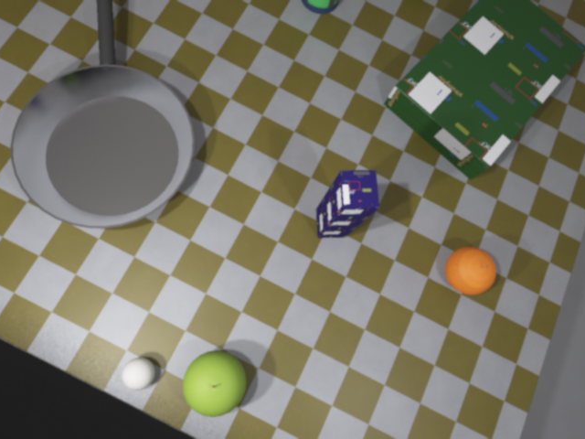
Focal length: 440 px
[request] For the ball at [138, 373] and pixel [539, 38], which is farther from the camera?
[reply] pixel [539, 38]
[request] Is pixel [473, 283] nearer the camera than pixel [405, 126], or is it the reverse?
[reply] pixel [473, 283]
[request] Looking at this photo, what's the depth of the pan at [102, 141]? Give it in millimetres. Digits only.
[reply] 647
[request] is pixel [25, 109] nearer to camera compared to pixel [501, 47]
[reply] yes
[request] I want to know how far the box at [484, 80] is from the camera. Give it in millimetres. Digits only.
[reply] 683
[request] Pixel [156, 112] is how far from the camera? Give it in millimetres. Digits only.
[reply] 667
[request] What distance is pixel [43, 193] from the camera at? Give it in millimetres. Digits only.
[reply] 600
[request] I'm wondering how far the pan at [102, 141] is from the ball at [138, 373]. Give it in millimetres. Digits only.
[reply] 333
